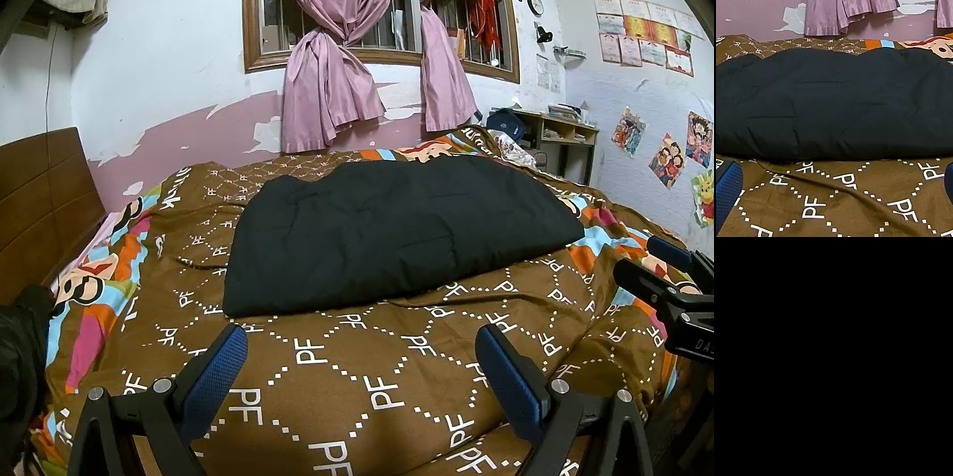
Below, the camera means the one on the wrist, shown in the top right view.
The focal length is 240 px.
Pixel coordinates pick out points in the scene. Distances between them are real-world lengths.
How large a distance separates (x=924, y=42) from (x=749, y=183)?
3.651 ft

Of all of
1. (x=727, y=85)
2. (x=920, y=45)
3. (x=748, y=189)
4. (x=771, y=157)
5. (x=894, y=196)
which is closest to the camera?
(x=894, y=196)

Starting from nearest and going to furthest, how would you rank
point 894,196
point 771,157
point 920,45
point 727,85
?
point 894,196 → point 771,157 → point 727,85 → point 920,45

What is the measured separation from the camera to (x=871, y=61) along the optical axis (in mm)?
409

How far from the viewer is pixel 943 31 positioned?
127.0cm

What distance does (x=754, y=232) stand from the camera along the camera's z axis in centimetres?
23.7

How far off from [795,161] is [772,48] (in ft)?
2.74

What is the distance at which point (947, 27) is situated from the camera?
1195 mm

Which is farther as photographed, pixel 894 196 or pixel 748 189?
pixel 748 189

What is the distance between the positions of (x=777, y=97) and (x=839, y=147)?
0.11 meters

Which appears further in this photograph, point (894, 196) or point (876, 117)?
point (876, 117)

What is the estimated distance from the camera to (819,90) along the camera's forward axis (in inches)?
12.96

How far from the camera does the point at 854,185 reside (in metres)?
0.28

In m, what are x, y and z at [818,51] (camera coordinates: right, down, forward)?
(-0.031, -0.129, 0.454)

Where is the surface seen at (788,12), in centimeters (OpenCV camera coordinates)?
(-25.6, -57.2, 121.6)

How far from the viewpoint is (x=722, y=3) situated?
1162mm

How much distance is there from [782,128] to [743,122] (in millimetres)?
58

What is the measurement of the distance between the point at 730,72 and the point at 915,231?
401mm

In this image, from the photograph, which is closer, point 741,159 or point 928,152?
point 928,152

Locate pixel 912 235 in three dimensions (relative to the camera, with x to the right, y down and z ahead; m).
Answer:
(0.079, 0.124, 0.224)

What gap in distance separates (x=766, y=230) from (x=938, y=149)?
0.23 metres

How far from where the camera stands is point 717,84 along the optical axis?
38.8 centimetres

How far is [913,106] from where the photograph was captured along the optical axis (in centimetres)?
30.7
